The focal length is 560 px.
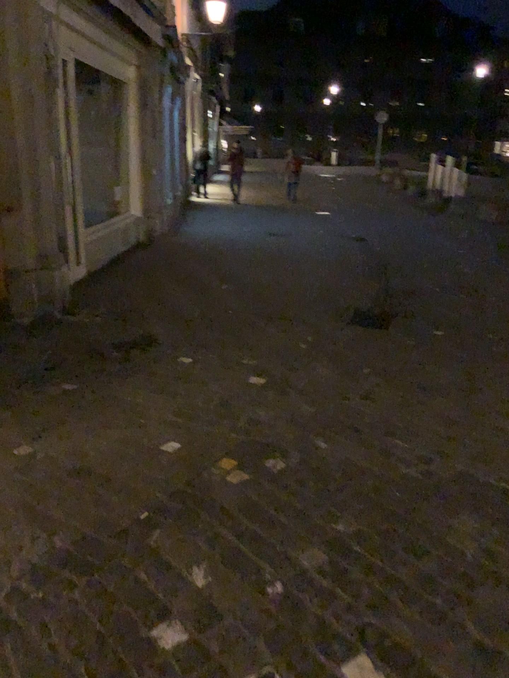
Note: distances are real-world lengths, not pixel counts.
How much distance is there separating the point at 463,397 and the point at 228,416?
1457 millimetres

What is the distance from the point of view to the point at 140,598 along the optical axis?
171 centimetres

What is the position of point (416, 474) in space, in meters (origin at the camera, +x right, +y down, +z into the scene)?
(0.72, 0.64, 2.50)

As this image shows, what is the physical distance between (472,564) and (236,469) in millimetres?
1022

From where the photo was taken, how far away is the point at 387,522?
2.15 m

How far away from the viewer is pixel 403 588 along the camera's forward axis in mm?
1800

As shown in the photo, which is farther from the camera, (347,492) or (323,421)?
(323,421)

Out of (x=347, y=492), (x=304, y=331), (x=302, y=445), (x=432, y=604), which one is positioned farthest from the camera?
(x=304, y=331)

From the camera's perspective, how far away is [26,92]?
175 inches

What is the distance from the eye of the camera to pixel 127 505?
7.18 ft

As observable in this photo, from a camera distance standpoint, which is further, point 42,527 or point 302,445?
point 302,445

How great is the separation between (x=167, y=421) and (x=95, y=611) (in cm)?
136

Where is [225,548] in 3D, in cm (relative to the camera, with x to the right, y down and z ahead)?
(-10, 75, 196)

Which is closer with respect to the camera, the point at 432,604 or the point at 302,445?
the point at 432,604

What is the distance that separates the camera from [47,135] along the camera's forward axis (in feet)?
15.9

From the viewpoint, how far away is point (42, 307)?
482 cm

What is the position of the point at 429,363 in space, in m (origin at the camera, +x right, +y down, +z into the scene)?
(1.27, 0.23, 4.04)

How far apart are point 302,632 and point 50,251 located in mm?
4101

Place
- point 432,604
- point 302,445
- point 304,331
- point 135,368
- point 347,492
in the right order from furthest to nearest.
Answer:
point 304,331 > point 135,368 > point 302,445 > point 347,492 > point 432,604

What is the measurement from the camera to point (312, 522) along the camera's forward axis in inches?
83.8

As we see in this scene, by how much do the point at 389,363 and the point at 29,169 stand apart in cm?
322

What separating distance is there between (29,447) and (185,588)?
3.98ft

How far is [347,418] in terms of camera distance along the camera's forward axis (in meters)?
3.08
